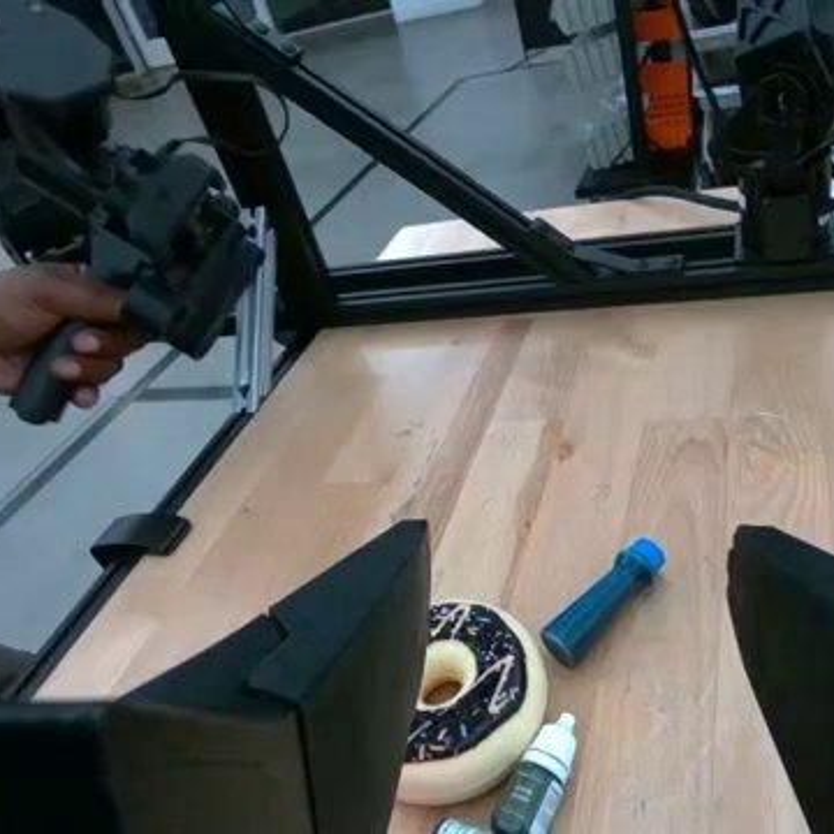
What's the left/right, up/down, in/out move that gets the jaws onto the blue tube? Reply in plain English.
About 0.029 m right, 0.124 m down and 0.171 m forward.
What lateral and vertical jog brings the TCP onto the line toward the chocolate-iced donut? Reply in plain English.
Translate 0.025 m left and 0.135 m down.
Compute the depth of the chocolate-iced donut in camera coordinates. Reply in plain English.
The depth is 0.286 m.
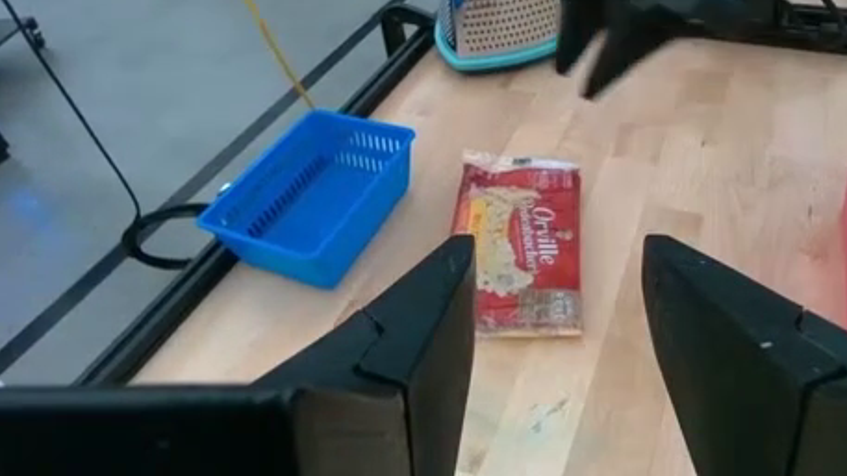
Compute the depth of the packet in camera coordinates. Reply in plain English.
The depth is 0.457 m.
